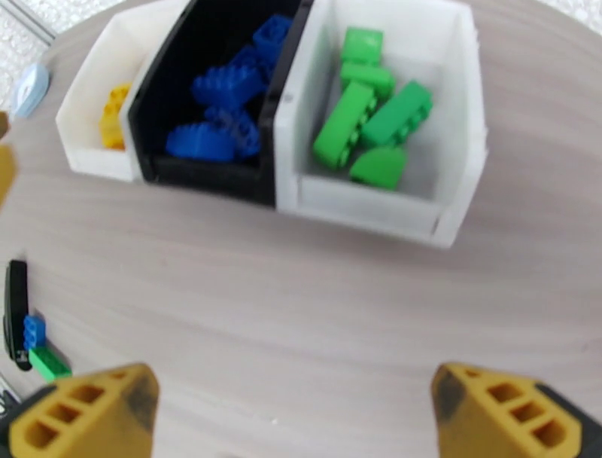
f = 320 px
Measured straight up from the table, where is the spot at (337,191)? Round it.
4 centimetres
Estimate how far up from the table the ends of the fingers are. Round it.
13 centimetres
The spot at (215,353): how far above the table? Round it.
0 centimetres
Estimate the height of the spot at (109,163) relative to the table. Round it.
4 centimetres
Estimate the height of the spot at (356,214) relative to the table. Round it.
4 centimetres
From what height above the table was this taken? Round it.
23 centimetres
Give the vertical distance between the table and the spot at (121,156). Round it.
4 centimetres
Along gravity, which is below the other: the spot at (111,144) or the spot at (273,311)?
the spot at (273,311)
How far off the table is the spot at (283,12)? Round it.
5 centimetres
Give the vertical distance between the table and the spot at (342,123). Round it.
4 centimetres
